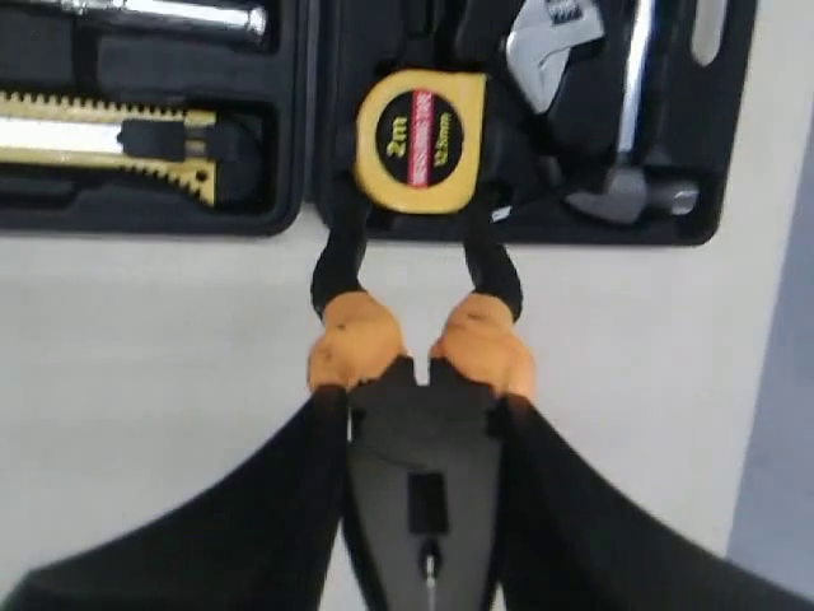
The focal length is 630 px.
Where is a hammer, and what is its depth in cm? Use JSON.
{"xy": [630, 178], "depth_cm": 30.6}
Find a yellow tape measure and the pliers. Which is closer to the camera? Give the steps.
Yellow tape measure: at (420, 141), depth: about 26.8 cm
Pliers: at (359, 334), depth: about 12.2 cm
Depths: 12.2 < 26.8
Closer to the camera: pliers
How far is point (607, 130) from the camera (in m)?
0.301
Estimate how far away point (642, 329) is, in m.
0.389
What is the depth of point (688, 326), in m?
0.403
